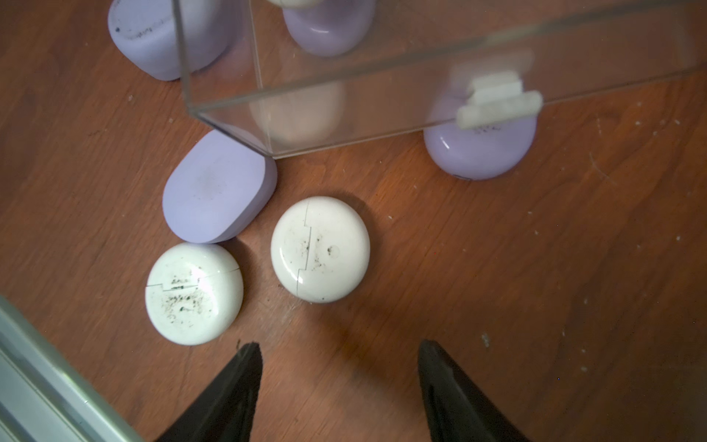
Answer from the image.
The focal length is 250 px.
the surface at (449,145) to the surface at (573,230) straight line - 77 millimetres
camera-to-surface at (573,230) distance - 124 millimetres
the surface at (604,164) distance from viewpoint - 124 millimetres
